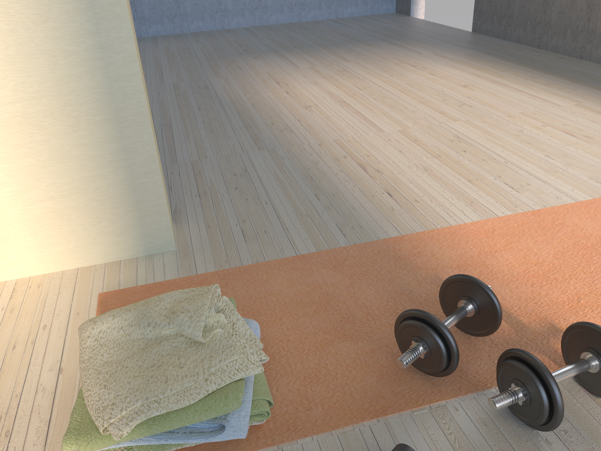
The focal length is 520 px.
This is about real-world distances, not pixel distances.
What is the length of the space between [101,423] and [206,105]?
2.75 meters

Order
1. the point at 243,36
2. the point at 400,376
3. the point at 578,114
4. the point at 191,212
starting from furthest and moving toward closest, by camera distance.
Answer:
1. the point at 243,36
2. the point at 578,114
3. the point at 191,212
4. the point at 400,376

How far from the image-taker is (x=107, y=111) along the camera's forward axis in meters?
1.57

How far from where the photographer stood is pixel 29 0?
1.39m

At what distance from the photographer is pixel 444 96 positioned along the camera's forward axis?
11.0 ft

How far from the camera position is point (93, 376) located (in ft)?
3.61

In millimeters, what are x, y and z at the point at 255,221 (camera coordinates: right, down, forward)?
(-173, -17, 2004)

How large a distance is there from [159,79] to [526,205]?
3210 mm

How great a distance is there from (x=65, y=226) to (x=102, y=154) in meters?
0.28

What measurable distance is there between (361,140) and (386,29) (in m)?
3.58

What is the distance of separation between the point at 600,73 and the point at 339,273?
10.0 feet

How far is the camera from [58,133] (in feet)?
5.13

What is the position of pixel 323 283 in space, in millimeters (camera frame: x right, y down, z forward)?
(72, 179, 1615)

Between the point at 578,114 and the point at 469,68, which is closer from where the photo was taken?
the point at 578,114

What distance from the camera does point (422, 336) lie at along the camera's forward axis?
1189 mm

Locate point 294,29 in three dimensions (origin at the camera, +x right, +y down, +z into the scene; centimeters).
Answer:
(-7, -234, 619)

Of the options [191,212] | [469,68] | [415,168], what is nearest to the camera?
[191,212]

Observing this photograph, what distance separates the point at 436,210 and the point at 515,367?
3.24 ft

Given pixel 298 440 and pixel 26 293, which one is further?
pixel 26 293

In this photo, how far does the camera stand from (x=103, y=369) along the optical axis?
43.8 inches

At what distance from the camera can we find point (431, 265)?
167 centimetres

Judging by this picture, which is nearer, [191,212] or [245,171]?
[191,212]

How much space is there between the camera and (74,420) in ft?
3.48
